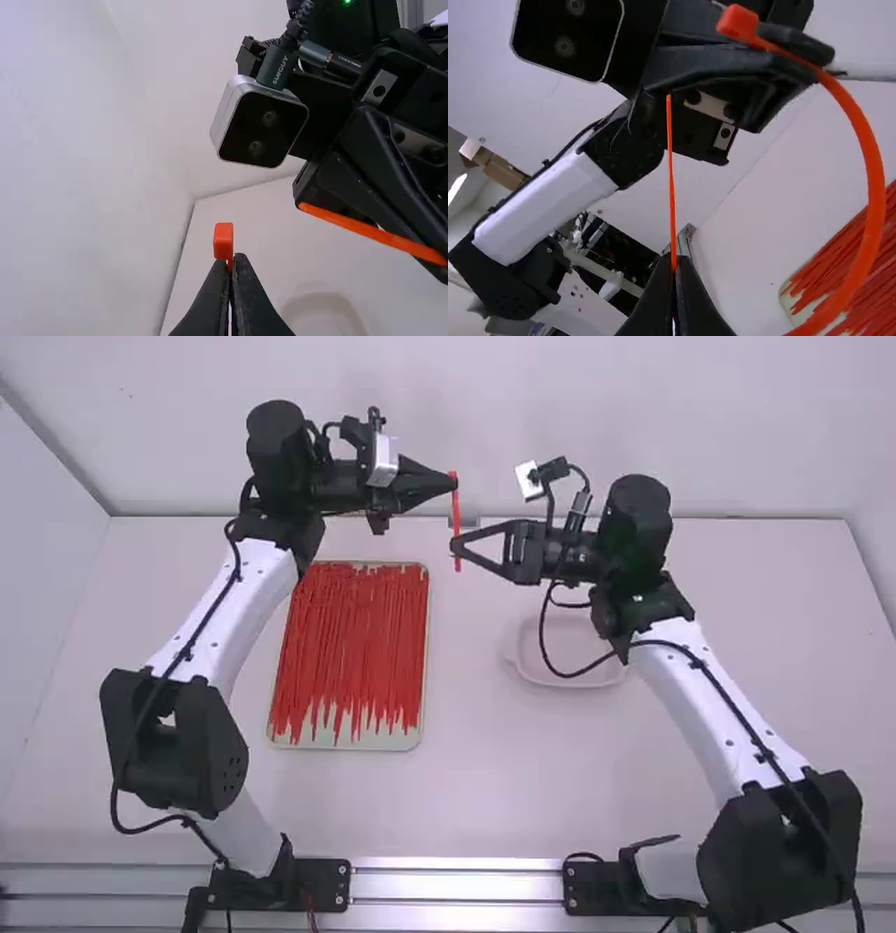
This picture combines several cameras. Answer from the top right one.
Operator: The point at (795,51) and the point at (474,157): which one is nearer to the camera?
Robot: the point at (795,51)
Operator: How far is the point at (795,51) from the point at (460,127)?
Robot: 92 centimetres
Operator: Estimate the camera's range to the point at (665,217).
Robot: 91 centimetres
